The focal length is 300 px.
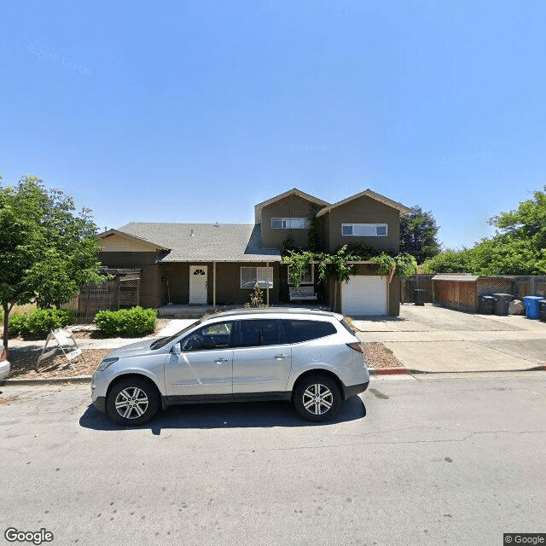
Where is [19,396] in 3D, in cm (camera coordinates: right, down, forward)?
(-507, 246, 602)

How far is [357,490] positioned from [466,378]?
5060mm

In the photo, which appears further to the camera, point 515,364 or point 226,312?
point 515,364

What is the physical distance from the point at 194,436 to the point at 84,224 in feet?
34.6

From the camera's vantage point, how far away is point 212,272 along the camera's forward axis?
57.1 feet

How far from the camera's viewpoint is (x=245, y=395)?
4711 mm

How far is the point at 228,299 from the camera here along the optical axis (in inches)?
683

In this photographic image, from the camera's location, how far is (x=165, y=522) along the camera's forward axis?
2.75 metres

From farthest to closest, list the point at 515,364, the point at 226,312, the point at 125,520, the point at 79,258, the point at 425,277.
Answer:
the point at 425,277, the point at 79,258, the point at 515,364, the point at 226,312, the point at 125,520

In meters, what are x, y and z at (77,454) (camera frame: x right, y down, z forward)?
(-2.52, 2.33, 3.87)

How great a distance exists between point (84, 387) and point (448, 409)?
715 centimetres

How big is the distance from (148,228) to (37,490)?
19.4m

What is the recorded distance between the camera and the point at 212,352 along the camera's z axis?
4.72 meters

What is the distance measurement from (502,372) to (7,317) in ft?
41.5

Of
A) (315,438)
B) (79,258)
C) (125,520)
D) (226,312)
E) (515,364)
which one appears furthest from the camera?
(79,258)

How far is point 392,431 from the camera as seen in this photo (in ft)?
14.5

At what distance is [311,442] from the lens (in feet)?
13.5

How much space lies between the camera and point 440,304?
2042 centimetres

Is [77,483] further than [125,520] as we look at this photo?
Yes

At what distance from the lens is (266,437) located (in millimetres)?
4262

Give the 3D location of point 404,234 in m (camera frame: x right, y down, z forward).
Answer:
(20.08, -5.91, 45.91)

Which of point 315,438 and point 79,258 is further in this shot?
point 79,258

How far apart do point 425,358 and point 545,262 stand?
731 inches
